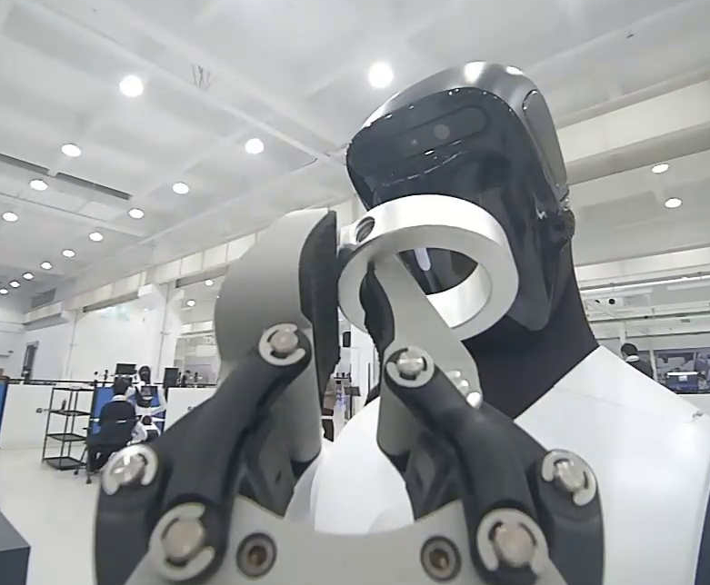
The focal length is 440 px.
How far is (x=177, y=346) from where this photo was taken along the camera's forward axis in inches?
259.43

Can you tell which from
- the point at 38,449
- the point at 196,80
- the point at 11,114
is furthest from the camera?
the point at 38,449

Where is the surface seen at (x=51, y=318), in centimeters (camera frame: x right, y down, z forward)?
(-472.3, 41.7, 658.6)

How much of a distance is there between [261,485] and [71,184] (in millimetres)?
6574

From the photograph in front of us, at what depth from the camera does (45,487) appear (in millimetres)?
4228

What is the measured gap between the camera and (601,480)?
0.26m

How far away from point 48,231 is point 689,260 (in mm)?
8821

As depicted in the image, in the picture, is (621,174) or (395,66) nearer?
(395,66)

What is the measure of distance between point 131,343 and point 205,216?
226.0 cm

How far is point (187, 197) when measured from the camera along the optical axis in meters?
5.78

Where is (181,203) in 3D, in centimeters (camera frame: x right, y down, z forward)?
(-243.1, -123.4, 593.1)

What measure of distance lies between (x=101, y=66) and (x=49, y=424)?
4.48 m

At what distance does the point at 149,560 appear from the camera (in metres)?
0.06

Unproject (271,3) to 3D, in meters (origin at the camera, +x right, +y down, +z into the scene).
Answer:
(-0.604, -2.087, 2.919)

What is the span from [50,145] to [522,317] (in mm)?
5704

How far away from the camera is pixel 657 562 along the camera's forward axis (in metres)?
0.23

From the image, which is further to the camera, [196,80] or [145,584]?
[196,80]

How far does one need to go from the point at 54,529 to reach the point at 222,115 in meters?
3.80

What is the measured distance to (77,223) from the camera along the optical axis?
6.45 metres

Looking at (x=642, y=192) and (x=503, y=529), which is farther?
(x=642, y=192)

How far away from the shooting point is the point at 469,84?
0.937 ft

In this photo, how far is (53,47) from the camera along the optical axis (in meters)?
3.28

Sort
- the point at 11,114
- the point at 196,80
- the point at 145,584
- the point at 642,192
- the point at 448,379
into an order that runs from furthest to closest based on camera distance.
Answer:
the point at 642,192 → the point at 11,114 → the point at 196,80 → the point at 448,379 → the point at 145,584
